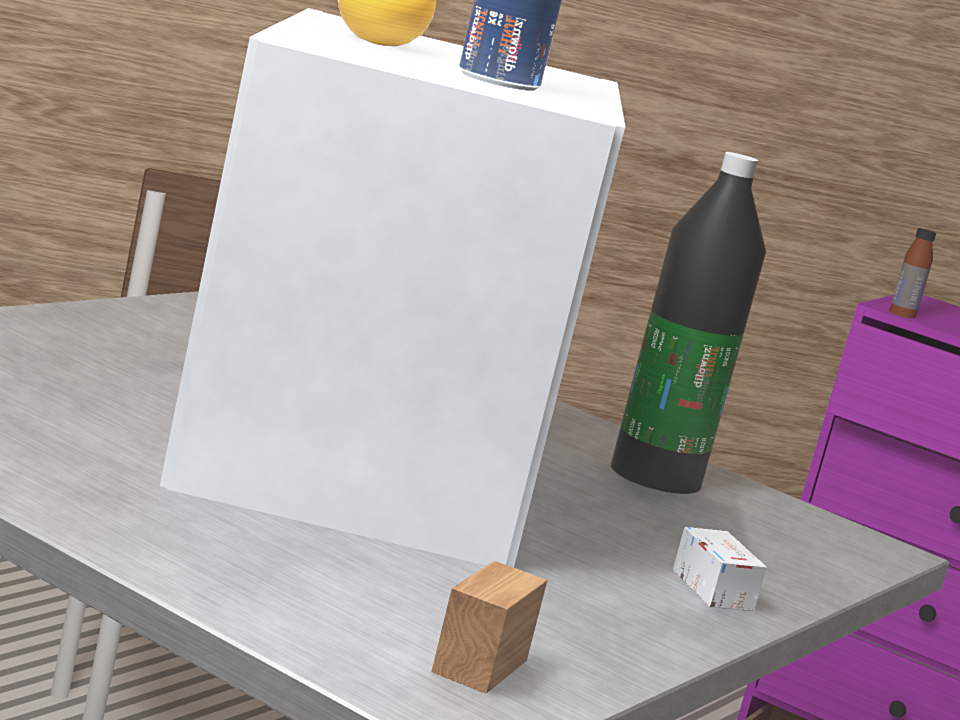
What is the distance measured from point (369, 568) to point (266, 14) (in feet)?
8.35

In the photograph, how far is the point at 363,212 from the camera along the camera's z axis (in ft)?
4.70

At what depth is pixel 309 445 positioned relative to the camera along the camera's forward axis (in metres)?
1.48

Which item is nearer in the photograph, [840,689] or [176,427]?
[176,427]

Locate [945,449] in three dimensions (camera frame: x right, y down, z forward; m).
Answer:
(0.714, 0.137, 2.977)

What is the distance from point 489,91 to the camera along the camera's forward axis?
4.710ft

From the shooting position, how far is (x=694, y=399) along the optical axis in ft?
5.79

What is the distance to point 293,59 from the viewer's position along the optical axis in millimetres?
1409

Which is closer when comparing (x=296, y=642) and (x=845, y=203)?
(x=296, y=642)

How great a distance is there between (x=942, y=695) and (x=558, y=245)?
188.6cm

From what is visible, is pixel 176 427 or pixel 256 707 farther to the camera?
pixel 256 707

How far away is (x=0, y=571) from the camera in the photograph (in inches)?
135.68

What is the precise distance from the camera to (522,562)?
4.988 feet

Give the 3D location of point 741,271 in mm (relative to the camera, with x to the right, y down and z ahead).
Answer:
(234, -79, 1740)

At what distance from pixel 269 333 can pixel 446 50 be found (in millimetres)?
333

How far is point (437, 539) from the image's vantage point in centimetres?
149.2

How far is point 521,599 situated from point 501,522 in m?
0.21
